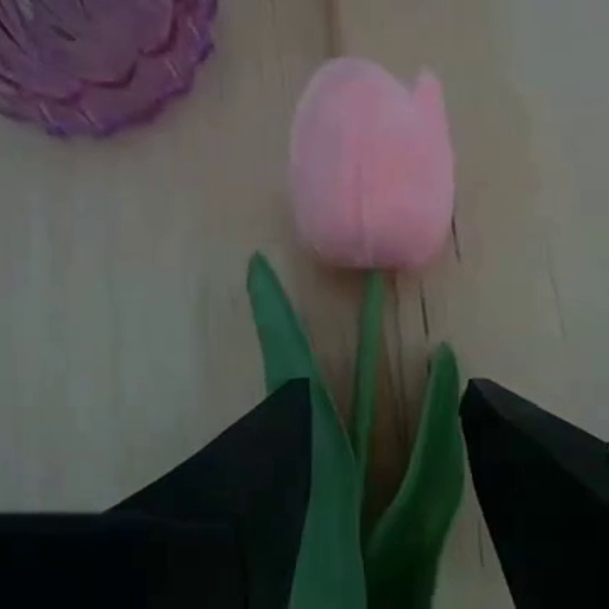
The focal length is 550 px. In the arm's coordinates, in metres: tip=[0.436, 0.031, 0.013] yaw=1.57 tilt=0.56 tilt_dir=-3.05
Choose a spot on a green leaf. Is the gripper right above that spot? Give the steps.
Green leaf: at (406, 543)
Where the gripper would land: (391, 402)
Offset right in the picture: about 0.003 m
Offset up in the picture: about -0.029 m
Picture right, in the arm's axes = (cos(yaw), sin(yaw)) = (cos(1.57), sin(1.57)) = (0.001, 1.000)
Picture up, in the arm's axes = (-sin(yaw), cos(yaw)) = (-1.000, 0.001)
Move = offset right * picture right + offset up * picture up = 0.003 * (0.001, 1.000) + (-0.029) * (-1.000, 0.001) = (0.029, 0.003) m
Goal = tip + move = (0.436, 0.031) + (0.029, 0.003) = (0.465, 0.034) m
Length of the move = sqrt(0.029^2 + 0.003^2) = 0.029 m
Lined up (within 0.02 m)? 0.029 >= 0.02, so no
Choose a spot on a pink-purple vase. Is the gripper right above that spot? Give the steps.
Pink-purple vase: at (78, 65)
Where the gripper would land: (391, 402)
Offset right in the picture: about -0.069 m
Offset up in the picture: about 0.074 m
Picture right, in the arm's axes = (cos(yaw), sin(yaw)) = (cos(1.57), sin(1.57)) = (0.001, 1.000)
Picture up, in the arm's axes = (-sin(yaw), cos(yaw)) = (-1.000, 0.001)
Move = offset right * picture right + offset up * picture up = -0.069 * (0.001, 1.000) + 0.074 * (-1.000, 0.001) = (-0.074, -0.069) m
Goal = tip + move = (0.436, 0.031) + (-0.074, -0.069) = (0.362, -0.038) m
Length of the move = sqrt((-0.074)^2 + (-0.069)^2) = 0.101 m
Lined up (within 0.02 m)? 0.101 >= 0.02, so no
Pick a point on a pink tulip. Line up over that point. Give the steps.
Pink tulip: at (373, 153)
Where the gripper would land: (391, 402)
Offset right in the picture: about -0.004 m
Offset up in the picture: about 0.050 m
Picture right, in the arm's axes = (cos(yaw), sin(yaw)) = (cos(1.57), sin(1.57)) = (0.001, 1.000)
Picture up, in the arm's axes = (-sin(yaw), cos(yaw)) = (-1.000, 0.001)
Move = offset right * picture right + offset up * picture up = -0.004 * (0.001, 1.000) + 0.050 * (-1.000, 0.001) = (-0.050, -0.004) m
Goal = tip + move = (0.436, 0.031) + (-0.050, -0.004) = (0.386, 0.027) m
Length of the move = sqrt((-0.050)^2 + (-0.004)^2) = 0.050 m
Lined up already (within 0.02 m)? 0.050 >= 0.02, so no
